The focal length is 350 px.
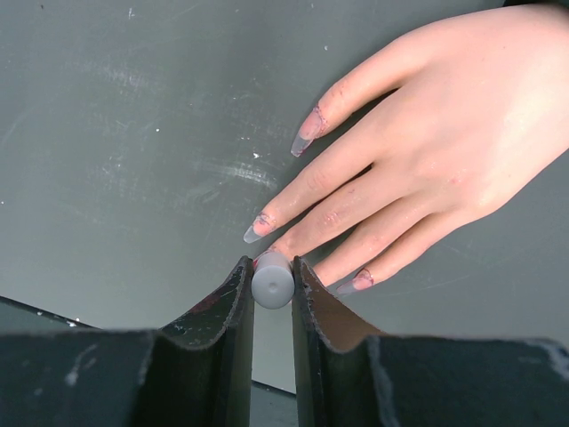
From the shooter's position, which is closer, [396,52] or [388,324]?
[396,52]

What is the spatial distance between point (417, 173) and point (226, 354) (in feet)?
0.418

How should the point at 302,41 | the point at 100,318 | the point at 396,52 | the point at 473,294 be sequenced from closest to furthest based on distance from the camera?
the point at 396,52
the point at 302,41
the point at 473,294
the point at 100,318

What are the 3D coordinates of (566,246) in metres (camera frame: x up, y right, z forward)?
(-0.016, 0.151, 0.184)

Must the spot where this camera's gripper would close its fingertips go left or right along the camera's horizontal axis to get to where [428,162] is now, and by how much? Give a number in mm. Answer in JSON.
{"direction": "right", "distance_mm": 63}

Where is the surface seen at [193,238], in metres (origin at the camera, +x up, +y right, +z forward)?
(-0.013, -0.052, 0.200)

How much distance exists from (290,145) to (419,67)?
71 millimetres

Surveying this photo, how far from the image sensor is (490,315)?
7.74 inches

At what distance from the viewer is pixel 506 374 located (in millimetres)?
32

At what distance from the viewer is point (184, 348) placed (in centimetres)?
3.3

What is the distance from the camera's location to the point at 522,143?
0.137 m

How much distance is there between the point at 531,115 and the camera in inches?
5.23

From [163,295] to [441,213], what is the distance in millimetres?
161

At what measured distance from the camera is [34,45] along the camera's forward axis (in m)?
0.183

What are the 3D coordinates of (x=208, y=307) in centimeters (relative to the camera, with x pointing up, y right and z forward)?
(-2.4, -2.0, 9.1)

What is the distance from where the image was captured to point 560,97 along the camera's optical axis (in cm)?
13.0

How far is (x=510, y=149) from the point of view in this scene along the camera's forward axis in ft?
0.453

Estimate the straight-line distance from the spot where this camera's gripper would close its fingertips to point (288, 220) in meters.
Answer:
0.034

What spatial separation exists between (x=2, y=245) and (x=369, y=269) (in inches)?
8.60

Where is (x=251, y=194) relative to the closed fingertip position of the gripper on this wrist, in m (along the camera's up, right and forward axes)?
(0.032, -0.015, 0.042)

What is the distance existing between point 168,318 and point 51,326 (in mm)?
78

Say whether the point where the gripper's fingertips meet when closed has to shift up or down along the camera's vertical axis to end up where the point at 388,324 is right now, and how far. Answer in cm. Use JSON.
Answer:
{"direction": "down", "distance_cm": 4.3}

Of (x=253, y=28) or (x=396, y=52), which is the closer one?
(x=396, y=52)

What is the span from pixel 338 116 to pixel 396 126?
30 millimetres

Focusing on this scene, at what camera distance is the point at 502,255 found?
7.42 inches

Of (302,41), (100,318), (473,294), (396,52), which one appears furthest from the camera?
(100,318)
